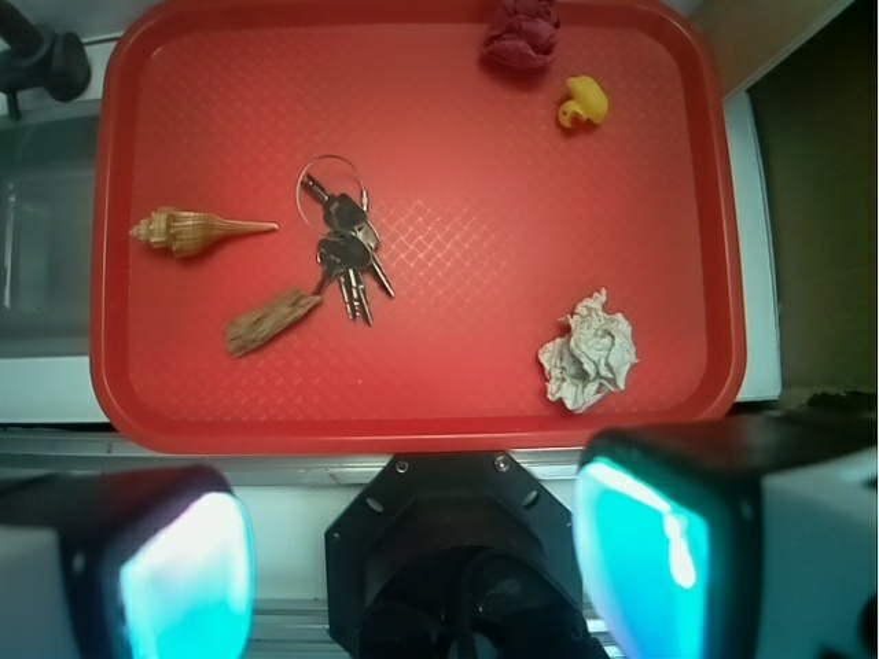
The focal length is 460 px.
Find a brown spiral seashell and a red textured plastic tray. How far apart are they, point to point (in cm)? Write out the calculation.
Brown spiral seashell: at (194, 231), depth ≈ 27.2 cm
Red textured plastic tray: at (453, 397), depth ≈ 28.5 cm
Offset across the image ≈ 19.0 cm
Depth offset = 28.5 - 27.2 = 1.3 cm
Distance = √(offset across the image² + depth offset²) = √(19.0² + 1.3²) = 19.0 cm
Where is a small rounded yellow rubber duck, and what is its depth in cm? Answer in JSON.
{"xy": [583, 103], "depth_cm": 27.7}
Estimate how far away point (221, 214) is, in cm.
28.8
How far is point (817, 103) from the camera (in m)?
0.26
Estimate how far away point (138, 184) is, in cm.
28.8
